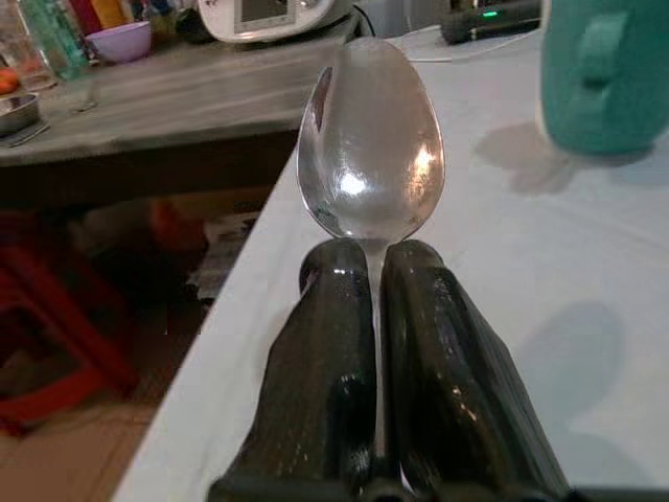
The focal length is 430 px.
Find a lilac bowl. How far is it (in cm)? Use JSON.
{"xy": [121, 44], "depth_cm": 93.1}
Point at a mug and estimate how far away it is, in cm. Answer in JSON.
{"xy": [604, 52], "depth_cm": 21.5}
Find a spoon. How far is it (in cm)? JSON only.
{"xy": [370, 149], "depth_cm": 12.0}
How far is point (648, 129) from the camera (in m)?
0.228
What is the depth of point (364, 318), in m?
0.071
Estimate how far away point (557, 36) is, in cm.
24.4
